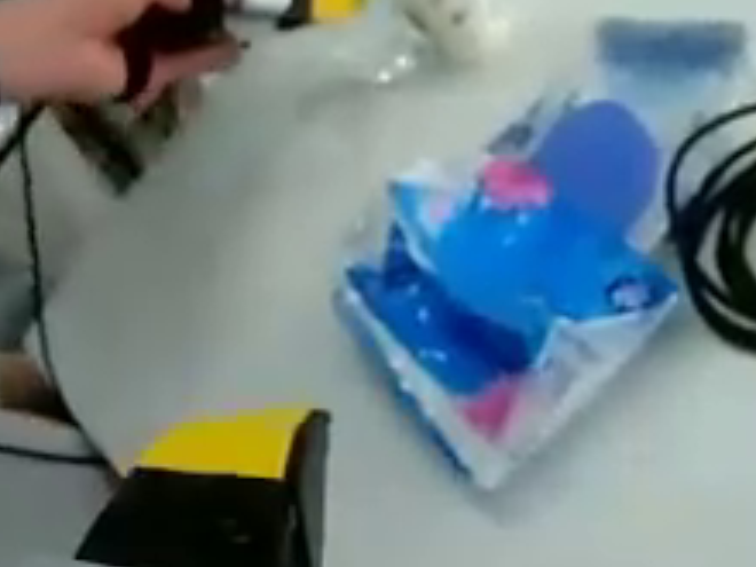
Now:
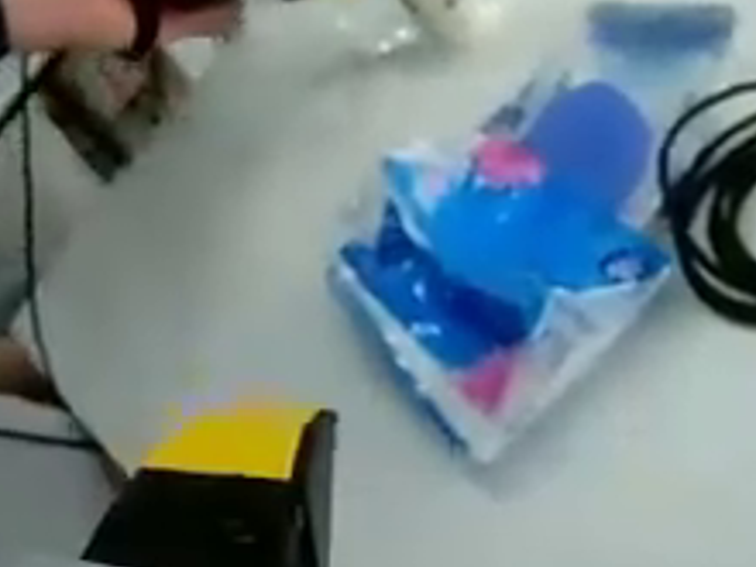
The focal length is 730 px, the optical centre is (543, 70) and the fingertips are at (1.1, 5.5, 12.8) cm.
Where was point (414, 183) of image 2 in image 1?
[419, 207]
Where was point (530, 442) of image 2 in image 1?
[534, 469]
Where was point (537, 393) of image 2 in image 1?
[541, 421]
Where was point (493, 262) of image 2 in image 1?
[498, 287]
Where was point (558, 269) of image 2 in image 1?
[563, 296]
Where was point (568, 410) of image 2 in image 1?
[572, 439]
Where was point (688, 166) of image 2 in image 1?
[697, 189]
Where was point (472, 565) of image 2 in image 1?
out of view
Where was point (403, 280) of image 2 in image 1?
[408, 304]
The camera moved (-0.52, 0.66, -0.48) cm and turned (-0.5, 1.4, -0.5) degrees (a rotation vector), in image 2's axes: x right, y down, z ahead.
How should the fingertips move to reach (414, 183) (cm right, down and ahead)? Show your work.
Same point in image 1: (419, 207)
Lens distortion: small
Without the rotation = (419, 207) rotated by (0.5, -1.4, 0.5) degrees = (400, 200)
Parallax in y = 200 - 183 = 17 px
Pixels from centre = 200 - 70 = 130 px
Depth = (focal length * move down - pixels from centre * move ahead) / parallax = (730 * 0.66 - 130 * (-0.48)) / 17 = (481.8 - (-62.4)) / 17 = 544.2 / 17 = 32.0 cm
Right of the camera: about -5.8 cm
Down from the camera: about 5.1 cm
From the fingertips = (right, down, depth) - fingertips = (-5.8, 5.1, 32.0) - (1.1, 5.5, 12.8) = (-6.9, -0.4, 19.2) cm
Is that point where the fingertips would close? no
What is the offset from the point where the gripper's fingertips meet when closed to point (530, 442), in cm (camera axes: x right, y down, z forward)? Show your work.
Same point in image 1: (534, 469)
Lens distortion: too large to triangulate
Depth by eye: about 25.1 cm
Right of the camera: about -0.5 cm
Down from the camera: about 14.1 cm
From the fingertips = (right, down, depth) - fingertips = (-0.5, 14.1, 25.1) - (1.1, 5.5, 12.8) = (-1.6, 8.6, 12.3) cm
Is that point where the fingertips would close? no
